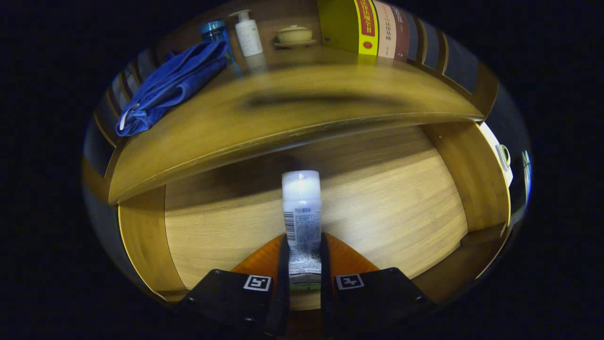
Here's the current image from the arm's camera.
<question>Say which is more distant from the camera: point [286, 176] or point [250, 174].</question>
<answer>Point [250, 174]</answer>
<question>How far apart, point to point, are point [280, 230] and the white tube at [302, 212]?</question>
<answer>About 52 mm</answer>
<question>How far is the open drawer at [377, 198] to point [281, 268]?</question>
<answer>About 119 mm</answer>
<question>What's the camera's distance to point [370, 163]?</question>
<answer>About 159 mm</answer>
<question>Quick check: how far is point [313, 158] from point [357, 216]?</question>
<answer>About 83 mm</answer>
